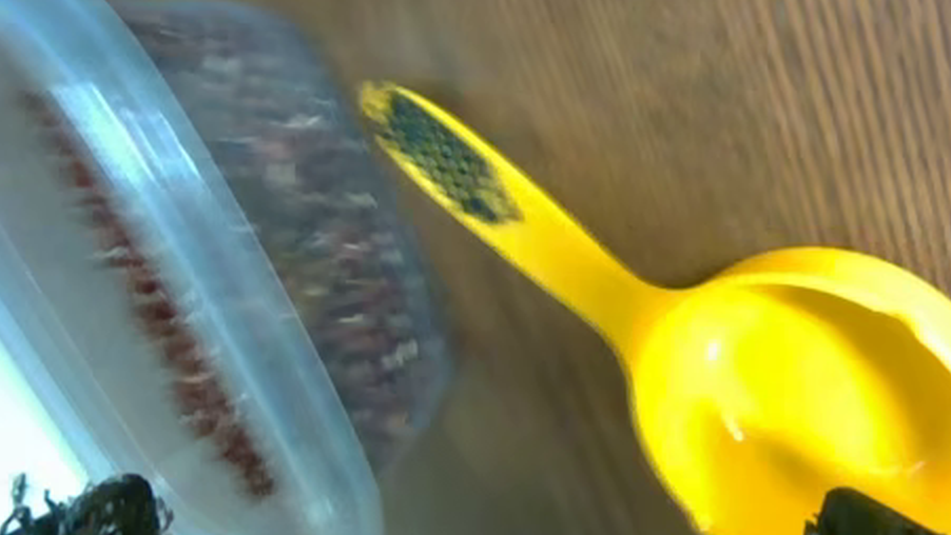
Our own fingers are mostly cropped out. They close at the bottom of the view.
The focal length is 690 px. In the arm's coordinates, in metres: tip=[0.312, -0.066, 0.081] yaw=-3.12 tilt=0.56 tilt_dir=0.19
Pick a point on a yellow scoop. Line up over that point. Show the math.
Yellow scoop: pixel (814, 373)
Where the gripper would land: (684, 265)
Error right in the image ≈ 0.033 m
Error up in the image ≈ -0.014 m
Image right, in the arm's axes = (cos(yaw), sin(yaw)) = (cos(-3.12), sin(-3.12)) = (-1.000, -0.022)
Image up, in the arm's axes = (-sin(yaw), cos(yaw)) = (0.022, -1.000)
Move = error right · image right + error up · image up = 0.033 · (-1.000, -0.022) + (-0.014) · (0.022, -1.000) = (-0.033, 0.013) m
Goal = tip + move = (0.312, -0.066) + (-0.033, 0.013) = (0.279, -0.053) m
Length of the move = √((-0.033)² + 0.013²) = 0.035 m
Lined up already (within 0.02 m)? 0.035 ≥ 0.02, so no
